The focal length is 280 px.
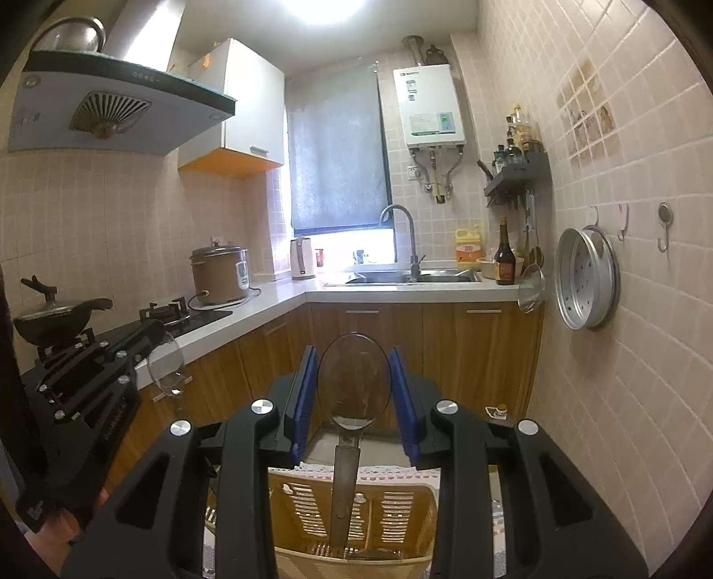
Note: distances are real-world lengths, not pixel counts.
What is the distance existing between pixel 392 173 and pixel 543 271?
1038 millimetres

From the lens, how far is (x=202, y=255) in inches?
40.61

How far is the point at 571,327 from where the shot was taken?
0.552 meters

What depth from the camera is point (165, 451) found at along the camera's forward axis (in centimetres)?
5.3

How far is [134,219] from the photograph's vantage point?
0.897m

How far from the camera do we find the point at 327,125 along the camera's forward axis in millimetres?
1579

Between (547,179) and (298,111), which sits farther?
(298,111)

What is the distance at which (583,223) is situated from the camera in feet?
1.788

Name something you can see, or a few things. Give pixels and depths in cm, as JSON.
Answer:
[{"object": "yellow slotted plastic basket", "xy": [308, 503], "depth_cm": 19.4}, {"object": "translucent brown plastic spoon", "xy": [354, 382], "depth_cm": 11.1}]

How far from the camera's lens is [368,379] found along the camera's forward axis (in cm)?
11.2

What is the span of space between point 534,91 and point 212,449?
3.862 feet

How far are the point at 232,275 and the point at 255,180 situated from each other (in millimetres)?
779

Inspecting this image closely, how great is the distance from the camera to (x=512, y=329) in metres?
0.973

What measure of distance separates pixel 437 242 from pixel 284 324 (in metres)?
0.987

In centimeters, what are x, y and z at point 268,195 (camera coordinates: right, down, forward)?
(-53.9, -57.7, 155.5)

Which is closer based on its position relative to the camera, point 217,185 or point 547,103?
point 547,103

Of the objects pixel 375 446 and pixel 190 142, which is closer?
pixel 190 142

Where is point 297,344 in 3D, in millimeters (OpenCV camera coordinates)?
(-260, 240, 1175)
